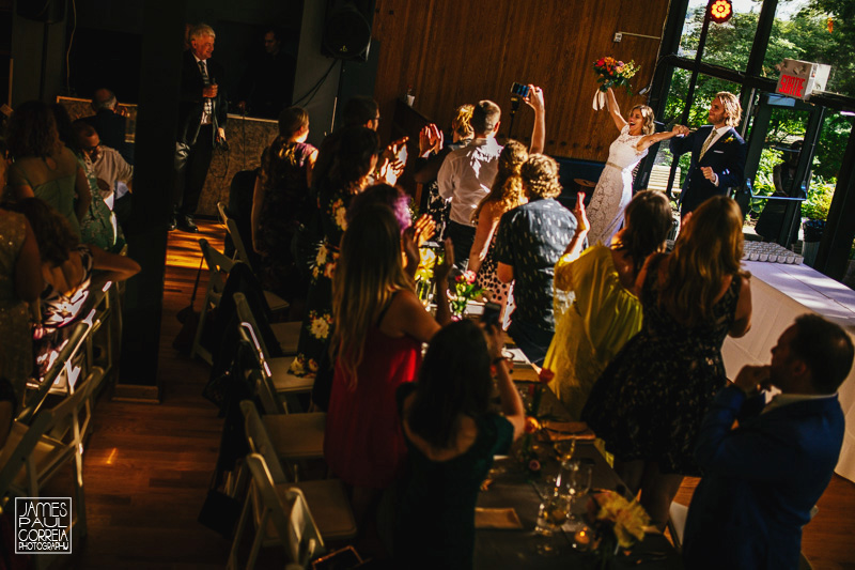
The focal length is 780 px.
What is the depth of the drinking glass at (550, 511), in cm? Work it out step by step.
Edge pixels: (549, 493), (549, 536)
Actual size: about 13.5 cm
Apparent size = 536 - 493 = 43 px
Distance = focal length * actual size / apparent size = 780 * 13.5 / 43 = 244.9 cm
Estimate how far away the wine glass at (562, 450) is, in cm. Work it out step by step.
Edge pixels: (562, 439), (562, 464)
Actual size: about 8.8 cm
Apparent size = 464 - 439 = 25 px
Distance = focal length * actual size / apparent size = 780 * 8.8 / 25 = 274.6 cm
